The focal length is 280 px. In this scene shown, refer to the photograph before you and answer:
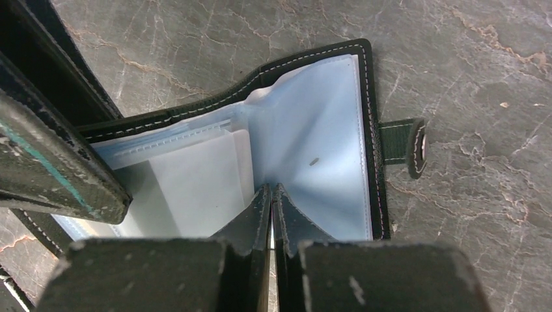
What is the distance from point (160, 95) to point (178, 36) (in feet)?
0.125

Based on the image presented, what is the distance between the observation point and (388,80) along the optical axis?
0.140 m

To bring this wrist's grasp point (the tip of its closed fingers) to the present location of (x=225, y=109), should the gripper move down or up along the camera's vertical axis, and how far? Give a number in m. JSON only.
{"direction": "up", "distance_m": 0.036}

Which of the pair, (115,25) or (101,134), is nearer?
(101,134)

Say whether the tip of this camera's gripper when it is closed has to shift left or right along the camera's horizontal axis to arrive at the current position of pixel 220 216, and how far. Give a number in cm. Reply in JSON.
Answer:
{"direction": "left", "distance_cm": 2.2}

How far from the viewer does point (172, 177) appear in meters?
0.109

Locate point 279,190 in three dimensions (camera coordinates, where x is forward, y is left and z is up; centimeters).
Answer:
(12.9, -0.2, -1.5)

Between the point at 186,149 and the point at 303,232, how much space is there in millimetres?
55

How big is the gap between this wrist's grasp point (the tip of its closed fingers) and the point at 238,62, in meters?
0.075

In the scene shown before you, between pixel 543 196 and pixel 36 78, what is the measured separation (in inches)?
7.84

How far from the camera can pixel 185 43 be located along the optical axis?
17.1cm

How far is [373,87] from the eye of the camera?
0.459 ft

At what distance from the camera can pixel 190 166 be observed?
11.1 cm

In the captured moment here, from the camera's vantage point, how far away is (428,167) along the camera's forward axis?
0.137 metres

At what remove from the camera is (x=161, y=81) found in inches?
6.96

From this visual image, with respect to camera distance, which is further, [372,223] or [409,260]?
[372,223]

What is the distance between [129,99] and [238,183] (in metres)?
0.111

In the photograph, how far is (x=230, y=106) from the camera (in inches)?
4.55

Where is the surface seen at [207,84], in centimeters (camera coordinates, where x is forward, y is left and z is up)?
(16.8, 4.0, 4.3)

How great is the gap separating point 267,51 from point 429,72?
84 mm

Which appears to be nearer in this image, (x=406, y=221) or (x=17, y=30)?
(x=17, y=30)

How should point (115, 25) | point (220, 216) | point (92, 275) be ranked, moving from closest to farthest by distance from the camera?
1. point (92, 275)
2. point (220, 216)
3. point (115, 25)

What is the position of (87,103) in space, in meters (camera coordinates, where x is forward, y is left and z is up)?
(0.090, 0.060, 0.017)

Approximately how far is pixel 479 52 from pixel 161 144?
0.145 metres

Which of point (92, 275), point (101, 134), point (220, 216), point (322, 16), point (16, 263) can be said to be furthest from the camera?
point (16, 263)

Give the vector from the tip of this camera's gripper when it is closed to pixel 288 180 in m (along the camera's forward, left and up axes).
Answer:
(-0.008, -0.008, 0.005)

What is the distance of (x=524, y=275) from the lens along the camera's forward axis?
0.128 metres
